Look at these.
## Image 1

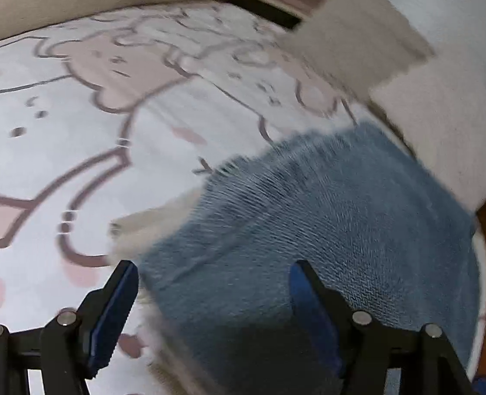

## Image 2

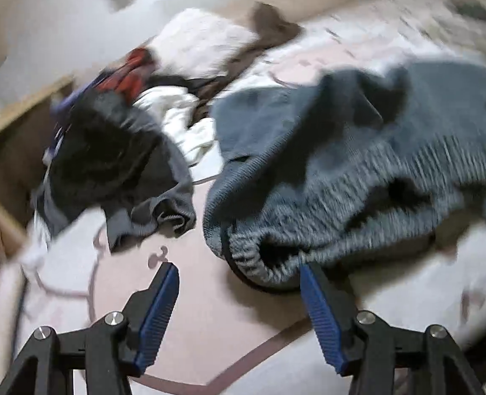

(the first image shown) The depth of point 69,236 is 203 millimetres.
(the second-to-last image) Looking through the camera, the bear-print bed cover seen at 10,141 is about 231 millimetres away.
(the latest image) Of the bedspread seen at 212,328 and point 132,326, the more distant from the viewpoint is the bedspread seen at 212,328.
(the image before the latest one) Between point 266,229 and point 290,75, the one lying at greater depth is point 290,75.
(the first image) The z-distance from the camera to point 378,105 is 533 millimetres.
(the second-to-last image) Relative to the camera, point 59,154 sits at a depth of 249 millimetres.
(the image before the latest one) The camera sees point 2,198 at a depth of 191 millimetres.
